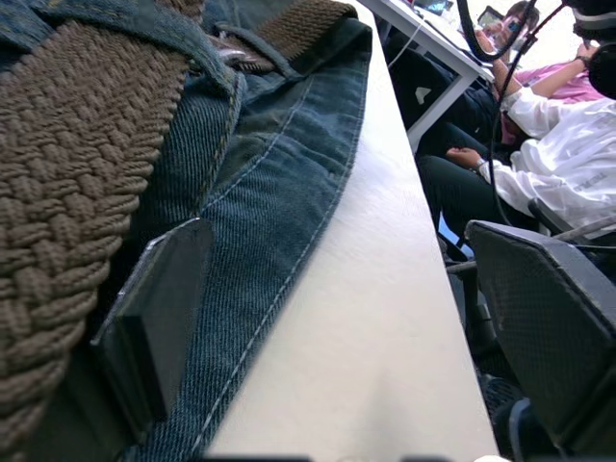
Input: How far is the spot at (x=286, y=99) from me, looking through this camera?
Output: Around 20.9 cm.
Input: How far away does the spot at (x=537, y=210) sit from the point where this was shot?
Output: Around 89.8 cm.
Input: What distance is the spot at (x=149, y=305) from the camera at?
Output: Around 6.1 cm.
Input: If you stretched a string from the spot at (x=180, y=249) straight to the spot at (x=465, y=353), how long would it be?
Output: Around 13.5 cm.
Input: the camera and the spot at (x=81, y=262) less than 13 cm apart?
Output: Yes.
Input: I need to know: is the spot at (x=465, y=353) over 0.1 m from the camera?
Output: Yes.
